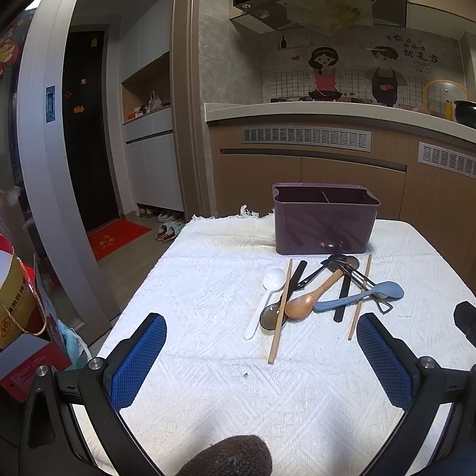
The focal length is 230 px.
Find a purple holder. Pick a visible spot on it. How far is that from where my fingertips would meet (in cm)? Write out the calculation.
Where the fingertips would meet: pixel (261, 307), depth ~ 13.1 cm
Purple holder: pixel (326, 227), depth ~ 38.3 cm
Ahead = object depth - fingertip depth = 38.3 - 13.1 = 25.2 cm
Right of the fingertips ~ 11.3 cm
Down from the fingertips ~ -7.3 cm
Distance = sqrt(ahead**2 + right**2 + down**2) = sqrt(25.2**2 + 11.3**2 + (-7.3)**2) = 28.6 cm
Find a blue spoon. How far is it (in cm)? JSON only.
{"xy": [361, 297], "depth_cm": 29.8}
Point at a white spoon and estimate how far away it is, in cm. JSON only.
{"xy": [267, 293], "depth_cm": 32.6}
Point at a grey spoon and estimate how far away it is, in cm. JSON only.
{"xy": [271, 316], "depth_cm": 28.0}
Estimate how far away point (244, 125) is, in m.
0.969
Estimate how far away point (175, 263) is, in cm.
40.8
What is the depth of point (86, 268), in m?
0.728
